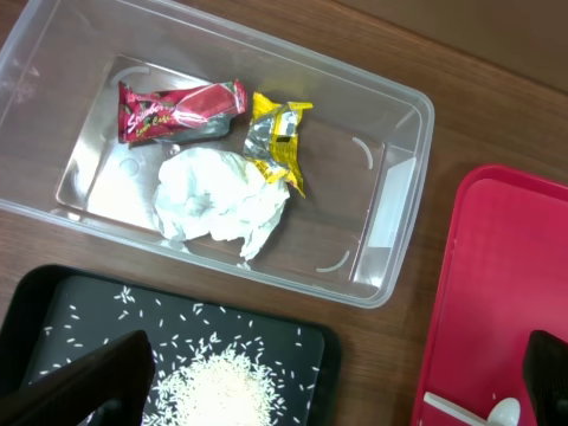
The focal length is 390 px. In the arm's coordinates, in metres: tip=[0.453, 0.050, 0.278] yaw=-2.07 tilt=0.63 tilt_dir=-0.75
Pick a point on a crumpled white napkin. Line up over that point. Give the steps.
Crumpled white napkin: at (218, 198)
Spot straight below the gripper: (287, 292)
Error right in the image ≈ -0.067 m
Error up in the image ≈ 0.087 m
Image right, in the arm's axes = (cos(yaw), sin(yaw)) = (cos(-2.07), sin(-2.07)) = (-0.479, -0.878)
Image up, in the arm's axes = (-sin(yaw), cos(yaw)) = (0.878, -0.479)
Move = error right · image right + error up · image up = -0.067 · (-0.479, -0.878) + 0.087 · (0.878, -0.479) = (0.108, 0.017) m
Goal = tip + move = (0.453, 0.050) + (0.108, 0.017) = (0.561, 0.067) m
Distance to move = √(0.108² + 0.017²) = 0.109 m
Already lined up (within 0.02 m)? 0.109 ≥ 0.02, so no
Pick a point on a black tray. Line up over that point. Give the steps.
Black tray: at (305, 343)
Spot straight below the gripper: (287, 292)
Error right in the image ≈ 0.020 m
Error up in the image ≈ -0.049 m
Image right, in the arm's axes = (cos(yaw), sin(yaw)) = (cos(-2.07), sin(-2.07)) = (-0.479, -0.878)
Image up, in the arm's axes = (-sin(yaw), cos(yaw)) = (0.878, -0.479)
Move = error right · image right + error up · image up = 0.020 · (-0.479, -0.878) + (-0.049) · (0.878, -0.479) = (-0.053, 0.006) m
Goal = tip + move = (0.453, 0.050) + (-0.053, 0.006) = (0.400, 0.056) m
Distance to move = √((-0.053)² + 0.006²) = 0.053 m
Already lined up (within 0.02 m)? 0.053 ≥ 0.02, so no
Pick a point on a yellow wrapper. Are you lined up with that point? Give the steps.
Yellow wrapper: at (278, 140)
Spot straight below the gripper: (287, 292)
Error right in the image ≈ -0.014 m
Error up in the image ≈ 0.140 m
Image right, in the arm's axes = (cos(yaw), sin(yaw)) = (cos(-2.07), sin(-2.07)) = (-0.479, -0.878)
Image up, in the arm's axes = (-sin(yaw), cos(yaw)) = (0.878, -0.479)
Move = error right · image right + error up · image up = -0.014 · (-0.479, -0.878) + 0.140 · (0.878, -0.479) = (0.130, -0.055) m
Goal = tip + move = (0.453, 0.050) + (0.130, -0.055) = (0.583, -0.005) m
Distance to move = √(0.130² + (-0.055)²) = 0.141 m
Lined up (within 0.02 m)? 0.141 ≥ 0.02, so no
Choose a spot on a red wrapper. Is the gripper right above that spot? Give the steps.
Red wrapper: at (181, 111)
Spot straight below the gripper: (287, 292)
Error right in the image ≈ -0.102 m
Error up in the image ≈ 0.162 m
Image right, in the arm's axes = (cos(yaw), sin(yaw)) = (cos(-2.07), sin(-2.07)) = (-0.479, -0.878)
Image up, in the arm's axes = (-sin(yaw), cos(yaw)) = (0.878, -0.479)
Move = error right · image right + error up · image up = -0.102 · (-0.479, -0.878) + 0.162 · (0.878, -0.479) = (0.191, 0.012) m
Goal = tip + move = (0.453, 0.050) + (0.191, 0.012) = (0.644, 0.062) m
Distance to move = √(0.191² + 0.012²) = 0.191 m
Lined up (within 0.02 m)? 0.191 ≥ 0.02, so no
